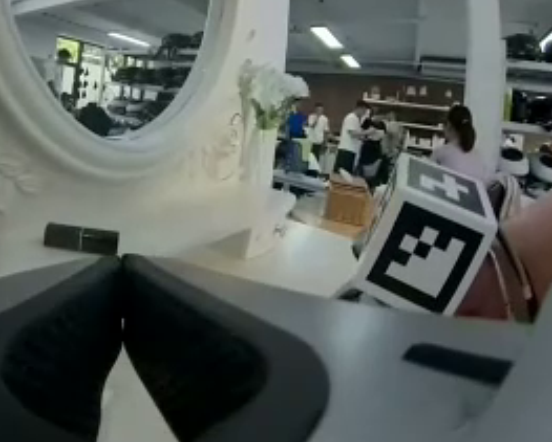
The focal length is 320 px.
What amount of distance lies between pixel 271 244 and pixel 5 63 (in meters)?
0.565

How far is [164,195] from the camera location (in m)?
0.498

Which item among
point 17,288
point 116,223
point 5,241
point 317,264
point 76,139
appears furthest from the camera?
point 317,264

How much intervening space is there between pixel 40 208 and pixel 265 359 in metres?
0.326

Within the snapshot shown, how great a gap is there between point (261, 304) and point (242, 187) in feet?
2.126

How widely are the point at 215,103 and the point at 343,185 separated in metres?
0.791

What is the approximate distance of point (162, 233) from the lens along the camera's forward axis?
383 millimetres

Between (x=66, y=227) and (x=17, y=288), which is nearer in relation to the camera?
(x=17, y=288)

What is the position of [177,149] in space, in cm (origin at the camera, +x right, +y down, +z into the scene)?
(-14.6, -10.5, 47.0)

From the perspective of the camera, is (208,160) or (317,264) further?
(317,264)

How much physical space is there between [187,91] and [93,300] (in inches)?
19.80

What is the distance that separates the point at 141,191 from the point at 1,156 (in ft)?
0.749

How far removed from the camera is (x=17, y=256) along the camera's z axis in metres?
0.234

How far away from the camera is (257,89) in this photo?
2.160ft

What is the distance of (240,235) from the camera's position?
1.914 feet

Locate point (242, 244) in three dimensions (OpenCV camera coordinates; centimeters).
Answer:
(-5.7, 4.1, 58.8)

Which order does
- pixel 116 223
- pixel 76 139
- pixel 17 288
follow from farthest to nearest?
1. pixel 116 223
2. pixel 76 139
3. pixel 17 288

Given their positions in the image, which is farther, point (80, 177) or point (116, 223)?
point (116, 223)

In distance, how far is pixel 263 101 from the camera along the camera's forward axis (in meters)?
0.668

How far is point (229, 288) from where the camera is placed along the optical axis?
9.7 cm

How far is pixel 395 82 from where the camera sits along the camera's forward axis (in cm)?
551.4

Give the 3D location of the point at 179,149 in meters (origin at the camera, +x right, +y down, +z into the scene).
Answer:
(-0.143, -0.106, 0.474)

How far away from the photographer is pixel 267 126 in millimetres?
756
